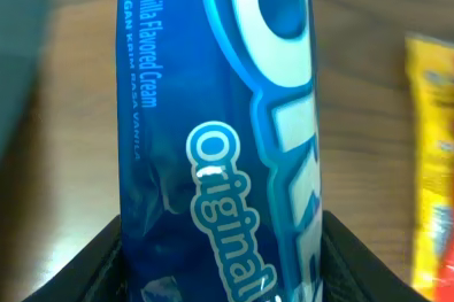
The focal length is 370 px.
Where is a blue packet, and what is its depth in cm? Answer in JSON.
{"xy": [222, 207], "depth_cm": 6.3}
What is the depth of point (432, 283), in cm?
23.4
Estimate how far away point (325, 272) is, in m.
0.076
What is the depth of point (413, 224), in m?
0.259
